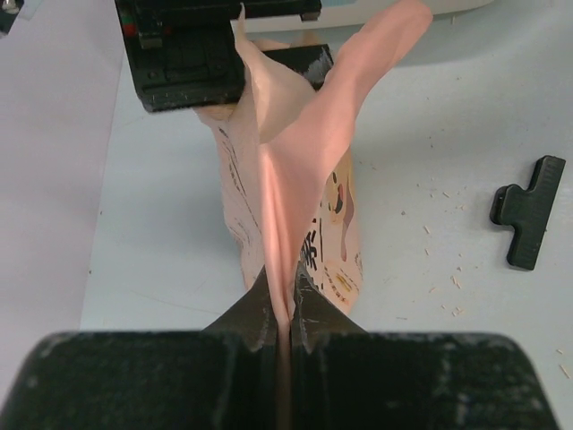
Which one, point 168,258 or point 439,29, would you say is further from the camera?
point 168,258

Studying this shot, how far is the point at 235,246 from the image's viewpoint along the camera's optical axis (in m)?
0.435

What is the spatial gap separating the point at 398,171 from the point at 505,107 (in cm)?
11.3

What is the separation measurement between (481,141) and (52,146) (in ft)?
1.727

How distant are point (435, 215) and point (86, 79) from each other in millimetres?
509

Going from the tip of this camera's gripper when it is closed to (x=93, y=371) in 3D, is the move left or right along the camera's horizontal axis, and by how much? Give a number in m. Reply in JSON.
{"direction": "left", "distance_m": 0.016}

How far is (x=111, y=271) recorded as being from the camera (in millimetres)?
514

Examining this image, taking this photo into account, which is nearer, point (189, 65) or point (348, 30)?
point (189, 65)

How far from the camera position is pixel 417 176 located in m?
0.355

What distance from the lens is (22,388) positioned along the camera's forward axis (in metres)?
0.031

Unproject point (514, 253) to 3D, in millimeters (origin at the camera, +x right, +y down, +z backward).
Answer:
(199, 30, -311)

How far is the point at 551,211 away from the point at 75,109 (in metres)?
0.589

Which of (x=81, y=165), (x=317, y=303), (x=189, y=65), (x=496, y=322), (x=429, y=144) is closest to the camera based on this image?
(x=317, y=303)

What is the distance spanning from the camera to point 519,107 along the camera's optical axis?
0.324 meters

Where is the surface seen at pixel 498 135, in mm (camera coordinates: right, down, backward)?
(196, -79, -329)

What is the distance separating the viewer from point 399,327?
0.350m

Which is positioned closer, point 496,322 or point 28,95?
point 496,322

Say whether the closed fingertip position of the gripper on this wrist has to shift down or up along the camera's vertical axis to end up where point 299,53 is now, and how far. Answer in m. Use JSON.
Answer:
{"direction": "up", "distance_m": 0.107}

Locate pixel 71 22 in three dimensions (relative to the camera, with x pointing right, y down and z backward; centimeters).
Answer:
(-30.5, -27.1, -47.5)

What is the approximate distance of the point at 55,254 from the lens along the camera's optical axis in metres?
0.487

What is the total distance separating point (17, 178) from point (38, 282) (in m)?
0.142

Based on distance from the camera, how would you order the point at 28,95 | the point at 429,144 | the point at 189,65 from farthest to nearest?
the point at 28,95 > the point at 429,144 > the point at 189,65

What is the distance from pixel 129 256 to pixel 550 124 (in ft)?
1.724

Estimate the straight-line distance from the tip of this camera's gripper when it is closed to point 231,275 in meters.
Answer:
0.297

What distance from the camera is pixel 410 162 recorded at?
1.177 feet

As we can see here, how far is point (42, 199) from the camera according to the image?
0.463 metres

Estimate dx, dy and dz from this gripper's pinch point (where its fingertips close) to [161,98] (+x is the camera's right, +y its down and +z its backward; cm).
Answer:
(-5.8, -7.3, -1.0)
